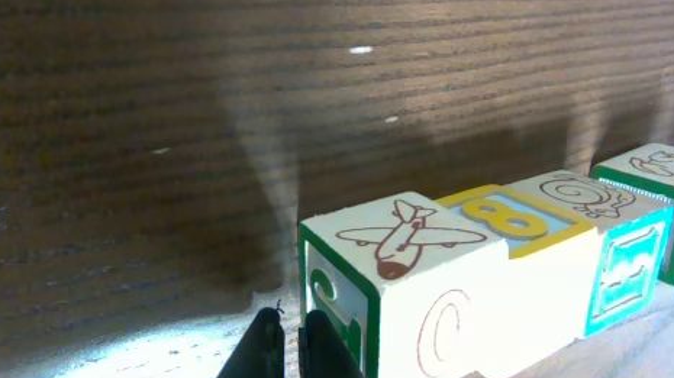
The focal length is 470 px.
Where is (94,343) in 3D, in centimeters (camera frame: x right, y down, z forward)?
(-4.6, 2.9, 8.6)

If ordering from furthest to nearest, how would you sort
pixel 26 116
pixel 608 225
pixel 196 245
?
pixel 608 225 → pixel 196 245 → pixel 26 116

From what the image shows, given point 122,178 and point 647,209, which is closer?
point 122,178

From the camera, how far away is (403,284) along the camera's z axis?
0.080 m

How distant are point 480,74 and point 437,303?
60mm

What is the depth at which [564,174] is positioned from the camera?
14.0cm

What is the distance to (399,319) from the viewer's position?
0.082 m

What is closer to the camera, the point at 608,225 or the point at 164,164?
the point at 164,164

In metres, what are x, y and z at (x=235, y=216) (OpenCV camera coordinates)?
(-0.020, 0.005, 0.093)

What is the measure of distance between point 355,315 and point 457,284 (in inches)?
0.75

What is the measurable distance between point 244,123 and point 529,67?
3.14 inches

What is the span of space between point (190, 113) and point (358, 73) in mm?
36

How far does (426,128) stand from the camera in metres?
0.113

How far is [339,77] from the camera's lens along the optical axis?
0.096m

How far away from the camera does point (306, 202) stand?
0.332ft

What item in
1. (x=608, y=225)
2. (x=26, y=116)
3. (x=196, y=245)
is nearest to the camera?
(x=26, y=116)

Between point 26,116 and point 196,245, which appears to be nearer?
point 26,116

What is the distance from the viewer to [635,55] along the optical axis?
5.90 inches

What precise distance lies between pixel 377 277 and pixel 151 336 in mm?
47

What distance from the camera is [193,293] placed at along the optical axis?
3.69 inches

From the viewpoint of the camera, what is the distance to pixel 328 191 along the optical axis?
10.4cm

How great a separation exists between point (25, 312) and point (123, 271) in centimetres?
1.7

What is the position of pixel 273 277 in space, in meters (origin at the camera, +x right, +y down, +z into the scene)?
(-0.014, 0.019, 0.103)
